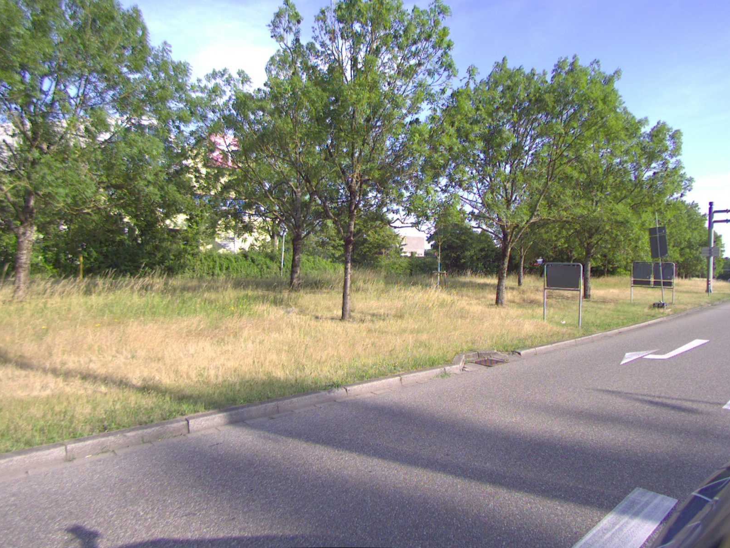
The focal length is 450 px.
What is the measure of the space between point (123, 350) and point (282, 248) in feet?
84.4

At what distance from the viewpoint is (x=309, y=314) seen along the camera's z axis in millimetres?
13270

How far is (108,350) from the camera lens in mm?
7569

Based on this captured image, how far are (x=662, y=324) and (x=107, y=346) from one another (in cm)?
1494

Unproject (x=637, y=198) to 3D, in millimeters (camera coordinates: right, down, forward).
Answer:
(14109, -3758, 24247)

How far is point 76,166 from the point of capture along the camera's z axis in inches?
426

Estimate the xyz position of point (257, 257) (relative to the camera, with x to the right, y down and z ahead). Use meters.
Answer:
(-7.68, -1.12, 31.76)

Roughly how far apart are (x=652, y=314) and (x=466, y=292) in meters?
8.49

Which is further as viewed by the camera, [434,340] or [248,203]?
[248,203]

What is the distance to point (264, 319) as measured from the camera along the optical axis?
10.3 m

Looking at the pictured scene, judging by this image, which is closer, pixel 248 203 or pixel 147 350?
pixel 147 350

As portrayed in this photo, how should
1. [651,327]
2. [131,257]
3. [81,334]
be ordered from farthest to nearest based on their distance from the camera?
[131,257] → [651,327] → [81,334]

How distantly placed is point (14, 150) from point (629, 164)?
87.8 feet

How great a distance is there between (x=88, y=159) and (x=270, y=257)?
2031 cm

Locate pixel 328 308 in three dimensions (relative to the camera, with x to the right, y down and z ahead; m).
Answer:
(-1.24, 1.12, 15.02)

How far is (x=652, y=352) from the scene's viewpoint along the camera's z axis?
350 inches

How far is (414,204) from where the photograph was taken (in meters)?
12.6

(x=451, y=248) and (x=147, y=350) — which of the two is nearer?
(x=147, y=350)

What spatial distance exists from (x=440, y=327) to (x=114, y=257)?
893 inches

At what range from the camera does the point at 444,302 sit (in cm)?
1565

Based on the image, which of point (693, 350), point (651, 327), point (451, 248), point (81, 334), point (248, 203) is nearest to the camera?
point (81, 334)

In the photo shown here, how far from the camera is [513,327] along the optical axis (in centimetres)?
1104

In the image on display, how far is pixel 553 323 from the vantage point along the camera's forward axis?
11936 millimetres
